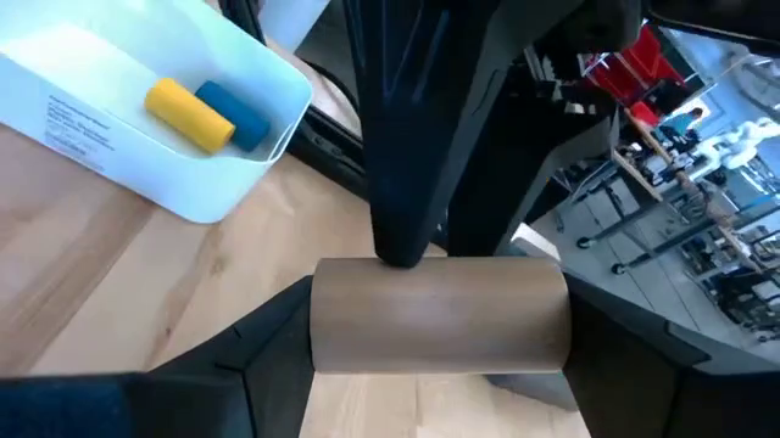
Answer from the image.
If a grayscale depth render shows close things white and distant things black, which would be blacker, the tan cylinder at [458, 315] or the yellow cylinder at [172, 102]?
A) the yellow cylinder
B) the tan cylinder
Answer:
A
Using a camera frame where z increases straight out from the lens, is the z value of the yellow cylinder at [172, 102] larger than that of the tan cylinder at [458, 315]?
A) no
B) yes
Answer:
B
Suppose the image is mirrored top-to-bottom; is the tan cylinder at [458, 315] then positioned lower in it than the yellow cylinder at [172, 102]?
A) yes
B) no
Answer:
B
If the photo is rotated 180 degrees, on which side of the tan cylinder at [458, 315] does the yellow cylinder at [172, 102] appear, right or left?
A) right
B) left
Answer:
A
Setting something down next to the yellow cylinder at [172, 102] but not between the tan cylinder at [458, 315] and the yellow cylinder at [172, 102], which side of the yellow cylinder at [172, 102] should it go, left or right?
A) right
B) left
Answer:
B
